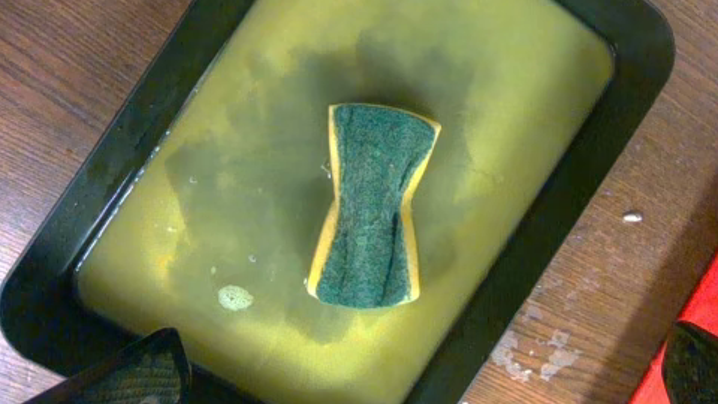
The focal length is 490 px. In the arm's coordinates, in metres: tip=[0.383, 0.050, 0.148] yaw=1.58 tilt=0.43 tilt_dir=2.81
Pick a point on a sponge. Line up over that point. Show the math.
Sponge: at (362, 277)
Spot straight below the gripper: (383, 242)
Error right in the image ≈ -0.009 m
Error up in the image ≈ -0.016 m
Image right, in the arm's axes = (cos(yaw), sin(yaw)) = (cos(1.58), sin(1.58)) = (-0.009, 1.000)
Image up, in the arm's axes = (-sin(yaw), cos(yaw)) = (-1.000, -0.009)
Move = error right × image right + error up × image up = -0.009 × (-0.009, 1.000) + (-0.016) × (-1.000, -0.009) = (0.016, -0.009) m
New position = tip + move = (0.383, 0.050) + (0.016, -0.009) = (0.399, 0.041) m
Distance to move = √(0.016² + (-0.009)²) = 0.018 m
Already lined up (within 0.02 m)? 0.018 < 0.02, so yes
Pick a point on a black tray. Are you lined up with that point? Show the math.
Black tray: at (54, 331)
Spot straight below the gripper: (383, 242)
Error right in the image ≈ -0.139 m
Error up in the image ≈ -0.038 m
Image right, in the arm's axes = (cos(yaw), sin(yaw)) = (cos(1.58), sin(1.58)) = (-0.009, 1.000)
Image up, in the arm's axes = (-sin(yaw), cos(yaw)) = (-1.000, -0.009)
Move = error right × image right + error up × image up = -0.139 × (-0.009, 1.000) + (-0.038) × (-1.000, -0.009) = (0.039, -0.139) m
New position = tip + move = (0.383, 0.050) + (0.039, -0.139) = (0.422, -0.089) m
Distance to move = √(0.039² + (-0.139)²) = 0.144 m
Lined up (within 0.02 m)? 0.144 ≥ 0.02, so no
